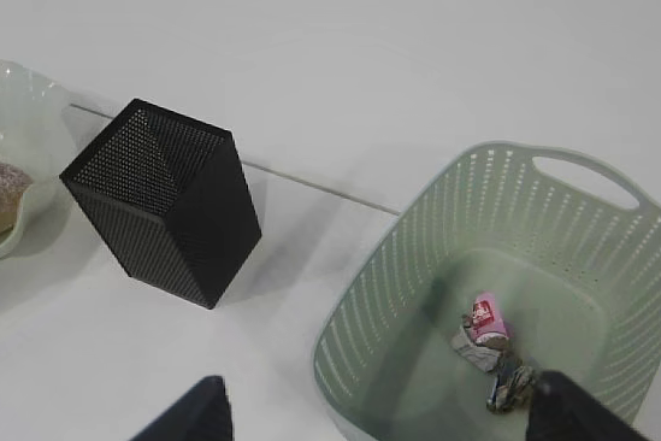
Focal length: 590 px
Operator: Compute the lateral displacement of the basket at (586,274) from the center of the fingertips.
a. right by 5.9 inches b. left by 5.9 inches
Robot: a
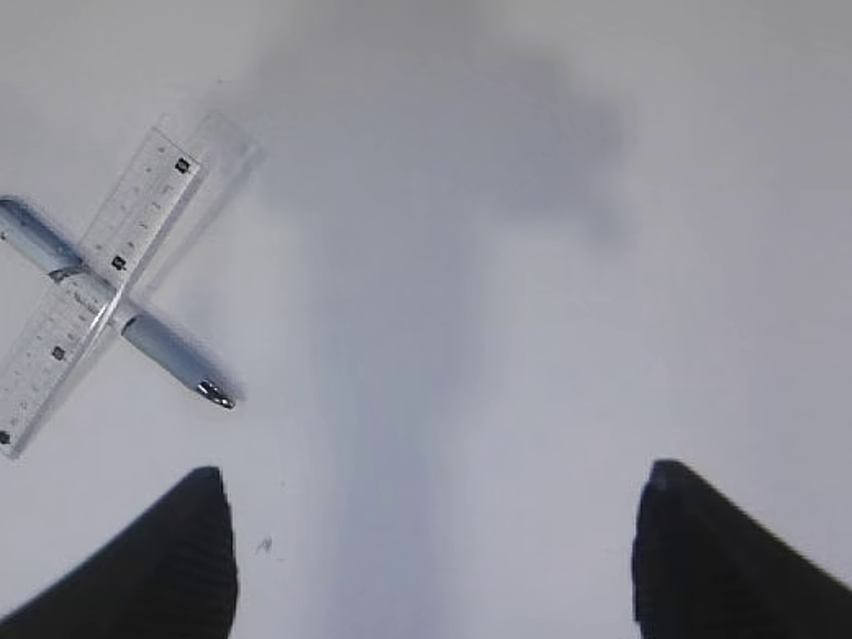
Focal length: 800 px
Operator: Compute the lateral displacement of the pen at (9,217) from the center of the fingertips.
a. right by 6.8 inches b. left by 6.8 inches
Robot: b
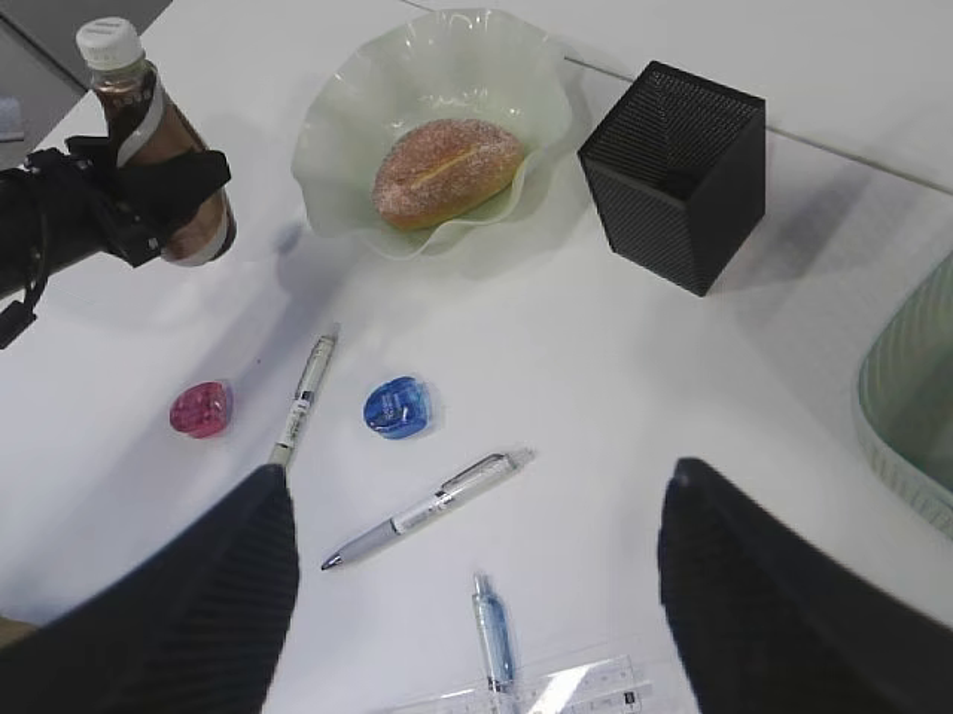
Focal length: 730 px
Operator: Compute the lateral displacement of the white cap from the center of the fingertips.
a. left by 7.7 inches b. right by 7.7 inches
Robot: a
